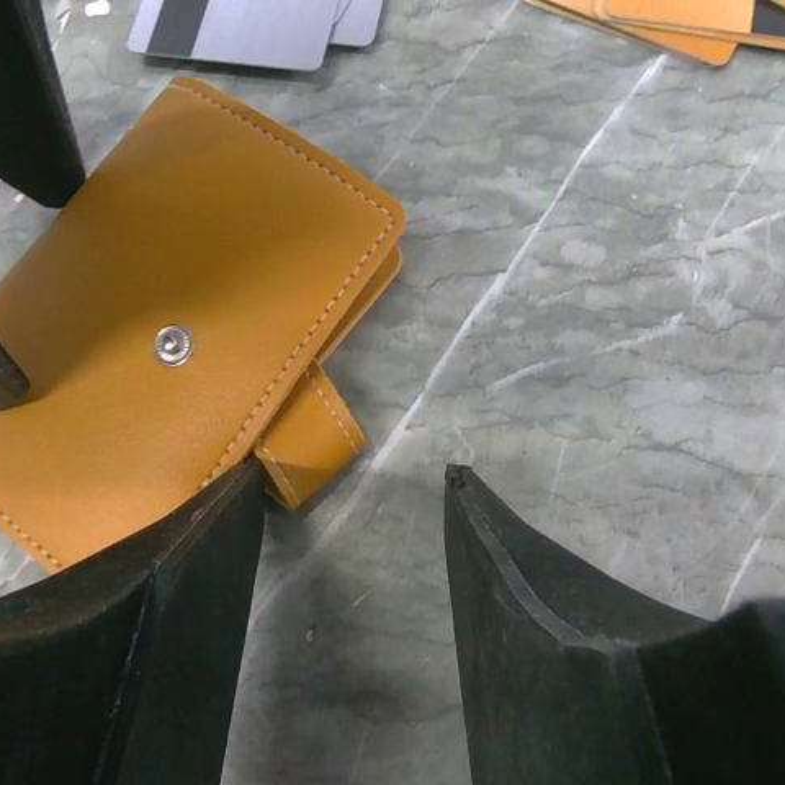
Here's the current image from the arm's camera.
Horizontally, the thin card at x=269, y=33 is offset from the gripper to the left.
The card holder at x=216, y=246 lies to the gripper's left.
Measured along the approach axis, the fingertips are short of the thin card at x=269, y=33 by 4 inches.
